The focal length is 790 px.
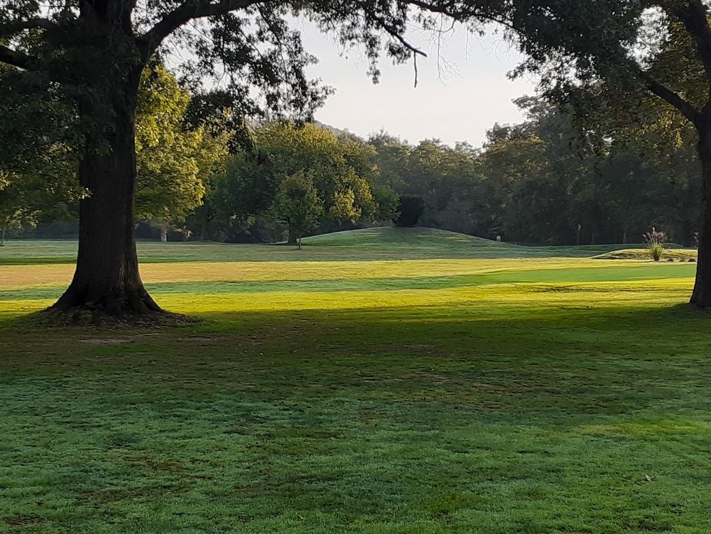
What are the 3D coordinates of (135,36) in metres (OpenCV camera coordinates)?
(-4.34, -4.54, 15.67)

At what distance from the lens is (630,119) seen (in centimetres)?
1957

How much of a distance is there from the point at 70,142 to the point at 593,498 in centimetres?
1047

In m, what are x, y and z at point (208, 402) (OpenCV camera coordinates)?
(-1.58, 1.46, 8.55)

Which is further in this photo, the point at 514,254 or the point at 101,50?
the point at 514,254

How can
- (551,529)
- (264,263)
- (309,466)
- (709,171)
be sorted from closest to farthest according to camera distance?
(551,529) → (309,466) → (709,171) → (264,263)

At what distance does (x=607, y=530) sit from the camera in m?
4.54

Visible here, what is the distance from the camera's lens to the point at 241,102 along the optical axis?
19.0m

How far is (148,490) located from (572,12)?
1130cm

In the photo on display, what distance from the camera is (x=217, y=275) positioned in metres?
35.5

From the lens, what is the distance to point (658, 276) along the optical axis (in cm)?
3317

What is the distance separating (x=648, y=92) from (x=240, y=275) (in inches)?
826

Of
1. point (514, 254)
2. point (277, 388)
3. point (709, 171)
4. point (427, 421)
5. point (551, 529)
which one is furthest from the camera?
point (514, 254)

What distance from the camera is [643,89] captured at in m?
17.5

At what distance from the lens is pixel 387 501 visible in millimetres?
5109

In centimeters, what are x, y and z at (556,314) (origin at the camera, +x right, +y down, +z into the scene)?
(481, 113, 1888)

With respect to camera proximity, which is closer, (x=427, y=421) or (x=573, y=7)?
(x=427, y=421)

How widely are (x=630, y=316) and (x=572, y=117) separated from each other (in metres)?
4.76

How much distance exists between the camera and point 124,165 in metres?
16.5

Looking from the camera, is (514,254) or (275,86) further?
(514,254)

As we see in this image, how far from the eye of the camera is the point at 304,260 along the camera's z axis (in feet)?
170

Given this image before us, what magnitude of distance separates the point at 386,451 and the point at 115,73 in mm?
9932

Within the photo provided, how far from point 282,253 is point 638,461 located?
176ft
